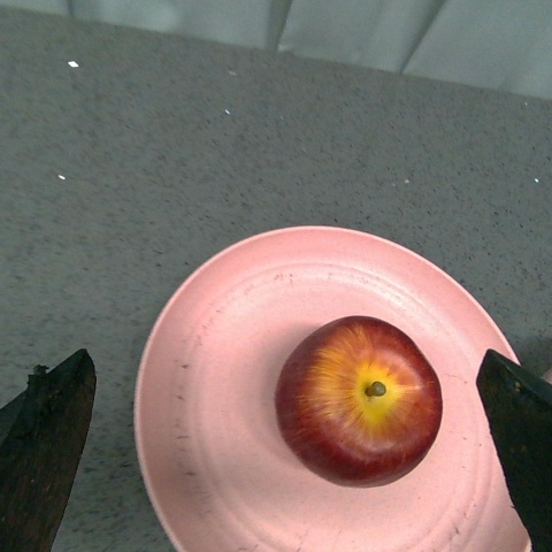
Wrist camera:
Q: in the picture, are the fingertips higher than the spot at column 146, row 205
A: No
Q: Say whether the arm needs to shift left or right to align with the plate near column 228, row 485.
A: Left
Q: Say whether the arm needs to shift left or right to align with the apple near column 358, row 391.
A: Right
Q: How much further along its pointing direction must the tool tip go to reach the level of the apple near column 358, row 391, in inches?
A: About 2.9 inches
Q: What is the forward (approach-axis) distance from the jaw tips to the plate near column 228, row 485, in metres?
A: About 0.078 metres
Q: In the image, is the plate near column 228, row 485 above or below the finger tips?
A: Below
